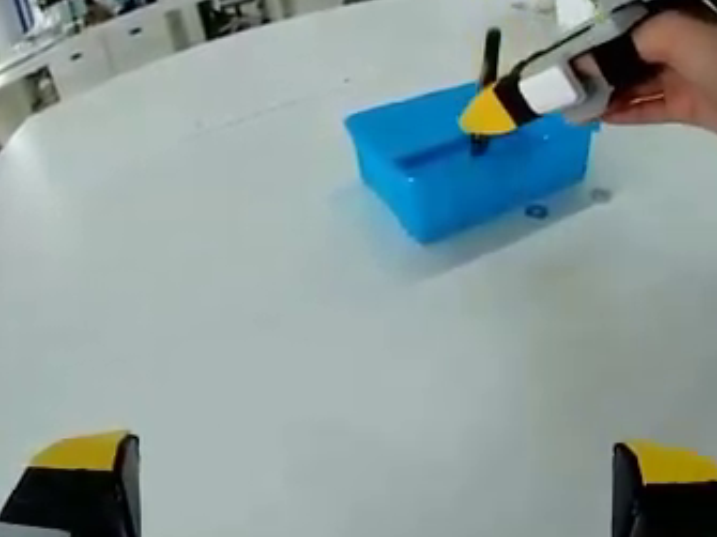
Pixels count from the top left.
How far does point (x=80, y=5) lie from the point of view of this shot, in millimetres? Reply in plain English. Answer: Depth: 3485 mm.
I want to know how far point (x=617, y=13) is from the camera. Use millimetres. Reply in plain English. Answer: 148 mm.
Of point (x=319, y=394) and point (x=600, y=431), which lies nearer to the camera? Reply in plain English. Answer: Point (x=600, y=431) is closer to the camera.
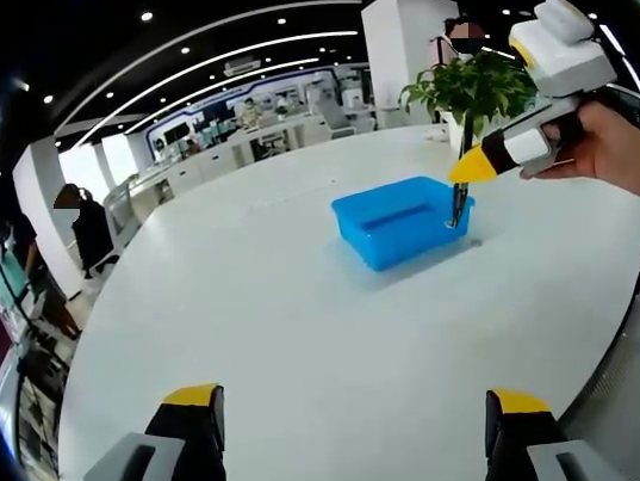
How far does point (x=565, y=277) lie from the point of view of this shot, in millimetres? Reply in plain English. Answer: Depth: 191 mm.
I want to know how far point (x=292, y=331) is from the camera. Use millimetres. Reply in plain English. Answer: 245 mm.
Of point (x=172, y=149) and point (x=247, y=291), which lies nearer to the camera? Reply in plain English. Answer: Point (x=247, y=291) is closer to the camera.
